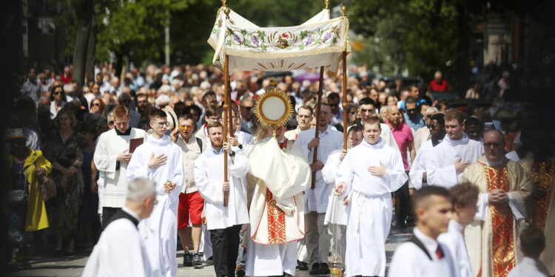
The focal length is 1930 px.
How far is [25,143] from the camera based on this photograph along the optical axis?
22.0 metres

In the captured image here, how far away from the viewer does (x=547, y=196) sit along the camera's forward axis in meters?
18.5

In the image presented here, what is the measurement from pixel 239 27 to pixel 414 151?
7.58 m

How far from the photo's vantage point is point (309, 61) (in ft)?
72.3

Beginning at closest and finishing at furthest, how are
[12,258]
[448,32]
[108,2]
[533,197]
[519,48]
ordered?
[533,197] < [12,258] < [108,2] < [519,48] < [448,32]

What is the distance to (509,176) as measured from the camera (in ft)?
59.4

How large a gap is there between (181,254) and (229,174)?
4.83m

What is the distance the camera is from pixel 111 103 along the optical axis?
104 ft

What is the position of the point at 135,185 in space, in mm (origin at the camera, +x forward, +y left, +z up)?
(12961, 959, -314)

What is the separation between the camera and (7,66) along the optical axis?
1658 cm

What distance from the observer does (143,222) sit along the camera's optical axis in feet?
62.4

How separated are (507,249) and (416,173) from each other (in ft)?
8.63

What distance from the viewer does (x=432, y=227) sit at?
12.2 m

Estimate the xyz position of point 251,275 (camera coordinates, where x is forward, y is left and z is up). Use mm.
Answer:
(20234, 276, -1439)

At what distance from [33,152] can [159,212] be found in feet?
10.7

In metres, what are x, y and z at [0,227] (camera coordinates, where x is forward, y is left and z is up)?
(16.27, 2.34, -0.75)

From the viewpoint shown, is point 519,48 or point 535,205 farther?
point 519,48

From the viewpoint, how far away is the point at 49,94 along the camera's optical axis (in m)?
32.1

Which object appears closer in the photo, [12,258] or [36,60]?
[12,258]

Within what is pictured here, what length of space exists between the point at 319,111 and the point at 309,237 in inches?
62.3

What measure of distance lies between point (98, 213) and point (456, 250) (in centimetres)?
1047

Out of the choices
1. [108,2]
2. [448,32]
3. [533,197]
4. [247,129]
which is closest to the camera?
[533,197]

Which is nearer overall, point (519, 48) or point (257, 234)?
point (257, 234)
